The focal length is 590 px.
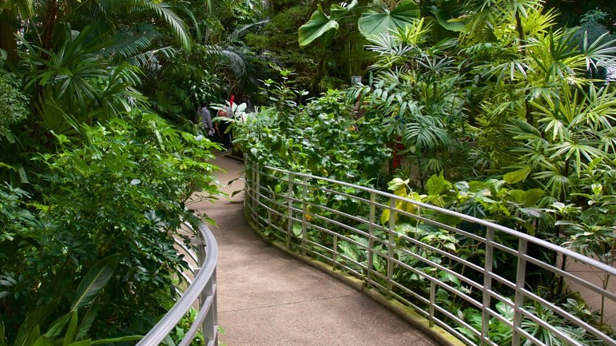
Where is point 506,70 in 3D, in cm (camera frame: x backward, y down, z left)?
(-649, -109, -212)

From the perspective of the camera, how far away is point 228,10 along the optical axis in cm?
1470

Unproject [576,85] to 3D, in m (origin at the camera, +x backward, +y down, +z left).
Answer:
(-6.12, -0.88, -2.69)

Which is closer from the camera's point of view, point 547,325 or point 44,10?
point 547,325

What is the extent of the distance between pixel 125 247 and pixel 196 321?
41.4 inches

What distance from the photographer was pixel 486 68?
21.8ft

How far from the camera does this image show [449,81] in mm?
7006

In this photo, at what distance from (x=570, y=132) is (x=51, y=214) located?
4.77 m

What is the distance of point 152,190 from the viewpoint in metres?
3.22

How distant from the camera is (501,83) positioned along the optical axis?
6690mm

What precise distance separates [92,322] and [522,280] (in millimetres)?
2386

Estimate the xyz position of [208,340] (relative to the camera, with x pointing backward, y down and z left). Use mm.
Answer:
(-2497, 716, 427)

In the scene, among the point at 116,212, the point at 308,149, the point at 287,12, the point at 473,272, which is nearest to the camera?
the point at 116,212

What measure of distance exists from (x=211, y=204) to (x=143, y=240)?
6949 mm

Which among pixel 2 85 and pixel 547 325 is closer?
pixel 547 325

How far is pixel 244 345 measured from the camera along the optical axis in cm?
427

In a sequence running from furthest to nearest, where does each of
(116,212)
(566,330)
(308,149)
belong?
1. (308,149)
2. (566,330)
3. (116,212)

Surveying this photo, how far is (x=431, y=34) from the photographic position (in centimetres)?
920

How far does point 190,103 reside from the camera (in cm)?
1507

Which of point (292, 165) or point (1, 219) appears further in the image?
point (292, 165)

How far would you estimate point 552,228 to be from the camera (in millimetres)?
6031

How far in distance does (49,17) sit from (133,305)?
476cm

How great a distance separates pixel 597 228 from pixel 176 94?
461 inches
